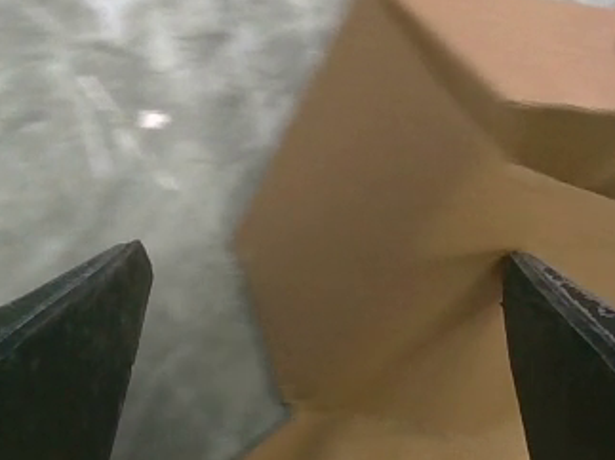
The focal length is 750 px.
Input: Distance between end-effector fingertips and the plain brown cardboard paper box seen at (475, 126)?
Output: The gap between the jaw tips and the plain brown cardboard paper box seen at (475, 126) is about 1.7in.
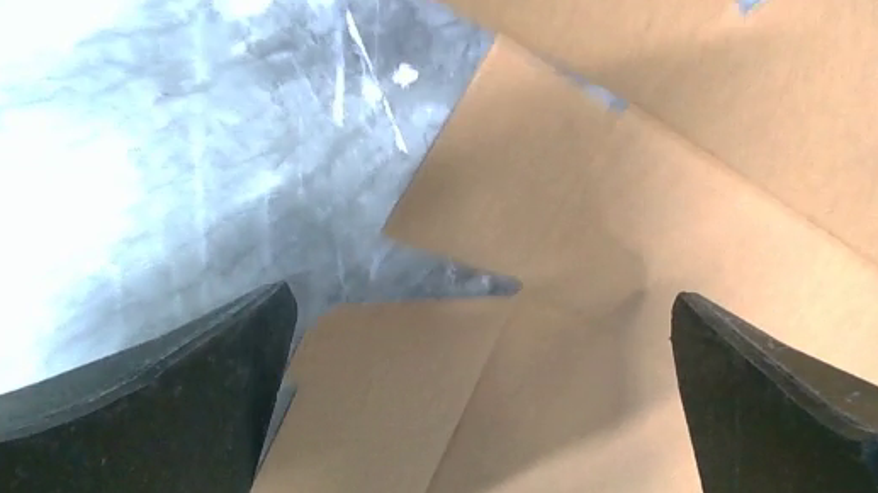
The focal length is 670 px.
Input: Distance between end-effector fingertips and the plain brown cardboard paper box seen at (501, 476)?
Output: The gap between the jaw tips and the plain brown cardboard paper box seen at (501, 476) is about 2.2in.
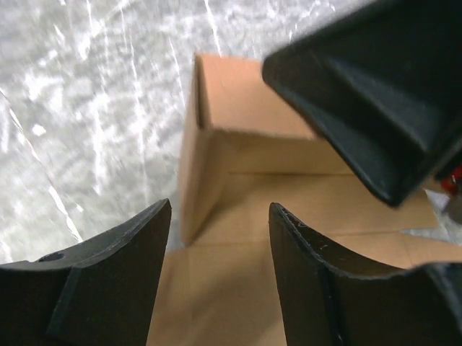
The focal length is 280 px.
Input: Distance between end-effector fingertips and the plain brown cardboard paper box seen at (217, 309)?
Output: The gap between the jaw tips and the plain brown cardboard paper box seen at (217, 309) is about 2.6in.
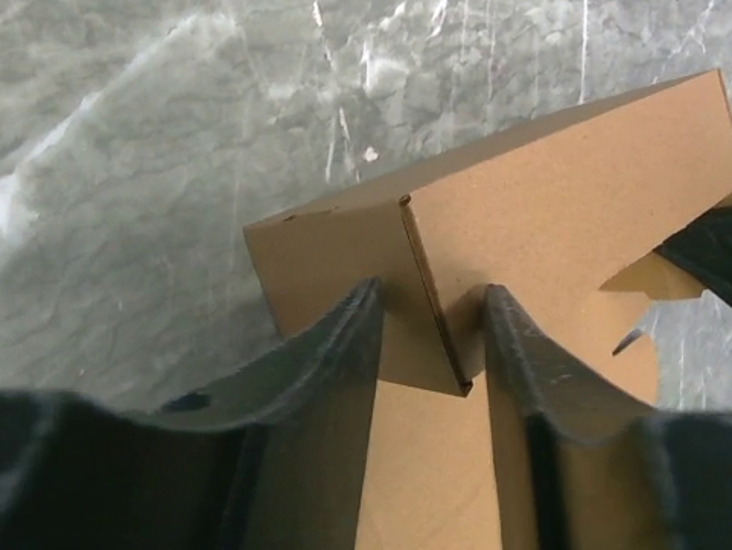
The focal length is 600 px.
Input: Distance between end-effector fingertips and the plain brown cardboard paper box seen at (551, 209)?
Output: The gap between the jaw tips and the plain brown cardboard paper box seen at (551, 209) is about 1.8in.
